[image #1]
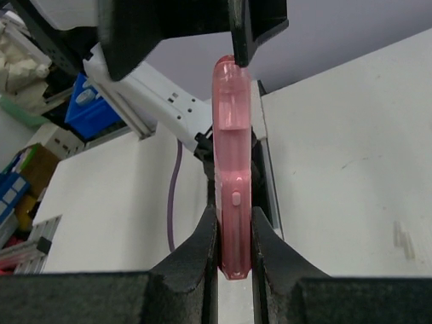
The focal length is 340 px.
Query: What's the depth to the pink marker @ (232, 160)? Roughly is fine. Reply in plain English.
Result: 11 cm.
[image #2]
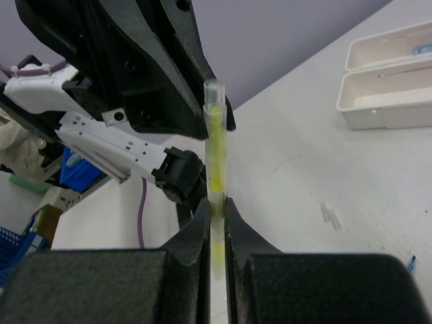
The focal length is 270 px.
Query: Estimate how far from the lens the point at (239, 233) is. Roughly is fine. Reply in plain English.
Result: 9 cm from the camera.
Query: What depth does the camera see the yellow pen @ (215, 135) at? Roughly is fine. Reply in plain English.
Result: Roughly 11 cm from the viewpoint.
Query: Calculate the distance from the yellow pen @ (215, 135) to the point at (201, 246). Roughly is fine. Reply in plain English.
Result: ~5 cm
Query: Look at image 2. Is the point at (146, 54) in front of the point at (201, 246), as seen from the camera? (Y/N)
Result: N
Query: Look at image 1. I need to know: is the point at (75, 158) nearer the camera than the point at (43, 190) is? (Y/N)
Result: Y
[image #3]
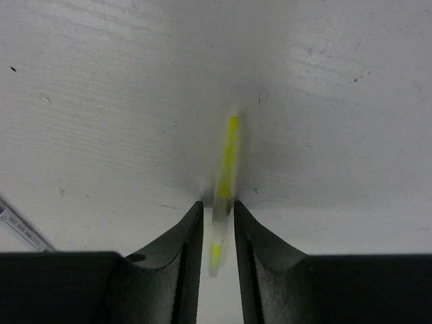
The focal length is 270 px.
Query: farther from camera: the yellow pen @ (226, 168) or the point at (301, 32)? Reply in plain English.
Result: I'd go with the yellow pen @ (226, 168).
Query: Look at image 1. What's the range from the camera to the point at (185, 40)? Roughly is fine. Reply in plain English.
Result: Somewhere near 69 cm.
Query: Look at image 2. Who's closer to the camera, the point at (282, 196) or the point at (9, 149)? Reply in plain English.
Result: The nearer one is the point at (282, 196).
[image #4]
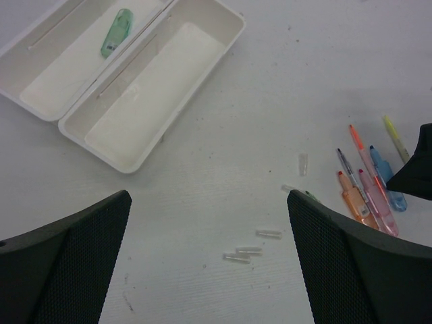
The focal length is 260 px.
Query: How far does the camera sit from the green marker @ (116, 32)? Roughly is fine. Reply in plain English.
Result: That's 37 cm.
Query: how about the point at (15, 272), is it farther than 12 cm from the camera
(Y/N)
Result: N
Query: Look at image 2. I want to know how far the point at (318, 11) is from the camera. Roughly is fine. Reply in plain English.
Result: Roughly 65 cm.
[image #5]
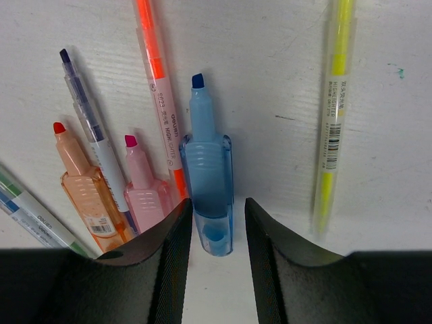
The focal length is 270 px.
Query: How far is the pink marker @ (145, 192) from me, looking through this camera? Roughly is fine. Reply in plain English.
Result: 15 cm.
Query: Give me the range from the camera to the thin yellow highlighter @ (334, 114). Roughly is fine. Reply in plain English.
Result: Close to 12 cm.
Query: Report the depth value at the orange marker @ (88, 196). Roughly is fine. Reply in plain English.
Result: Around 16 cm.
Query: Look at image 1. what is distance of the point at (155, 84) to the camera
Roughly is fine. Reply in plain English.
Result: The depth is 47 cm.
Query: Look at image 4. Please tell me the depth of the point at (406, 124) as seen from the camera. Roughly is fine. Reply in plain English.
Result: The depth is 47 cm.
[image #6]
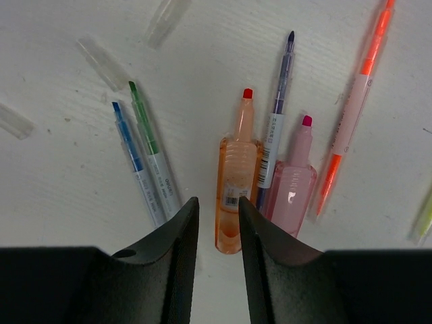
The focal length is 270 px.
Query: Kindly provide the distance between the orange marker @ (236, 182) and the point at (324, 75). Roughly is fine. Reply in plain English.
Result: ~8 cm
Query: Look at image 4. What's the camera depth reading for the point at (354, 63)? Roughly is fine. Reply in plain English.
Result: 48 cm or so.
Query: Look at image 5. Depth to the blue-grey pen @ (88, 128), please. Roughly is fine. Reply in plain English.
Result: It's roughly 14 cm from the lens.
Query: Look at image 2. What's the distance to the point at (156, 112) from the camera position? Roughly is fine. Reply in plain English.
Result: It's 15 cm away.
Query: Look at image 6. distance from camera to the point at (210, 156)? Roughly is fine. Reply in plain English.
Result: Close to 17 cm.
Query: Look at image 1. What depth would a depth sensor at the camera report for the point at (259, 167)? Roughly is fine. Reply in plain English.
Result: Estimated at 59 cm.
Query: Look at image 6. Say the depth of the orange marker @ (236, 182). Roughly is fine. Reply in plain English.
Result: Its depth is about 17 cm.
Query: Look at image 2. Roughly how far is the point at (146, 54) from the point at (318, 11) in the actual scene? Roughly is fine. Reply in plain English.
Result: Best guess: 68 cm.
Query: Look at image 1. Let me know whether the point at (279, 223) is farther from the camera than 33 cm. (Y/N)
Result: Y
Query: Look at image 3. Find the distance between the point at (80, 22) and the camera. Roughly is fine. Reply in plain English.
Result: Estimated at 9 cm.
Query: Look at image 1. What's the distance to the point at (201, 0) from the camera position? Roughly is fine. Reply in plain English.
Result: 16 cm, roughly.
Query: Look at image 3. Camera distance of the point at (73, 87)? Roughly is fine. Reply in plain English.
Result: About 10 cm.
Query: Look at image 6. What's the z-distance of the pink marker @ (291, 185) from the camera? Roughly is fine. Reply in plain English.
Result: About 17 cm from the camera.
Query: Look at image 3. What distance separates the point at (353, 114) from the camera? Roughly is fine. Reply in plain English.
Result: I'd say 10 cm.
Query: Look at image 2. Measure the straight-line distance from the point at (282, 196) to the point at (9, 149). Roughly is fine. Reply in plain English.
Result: 151 cm
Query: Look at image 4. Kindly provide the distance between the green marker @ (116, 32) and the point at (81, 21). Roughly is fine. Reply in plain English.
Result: Around 4 cm.
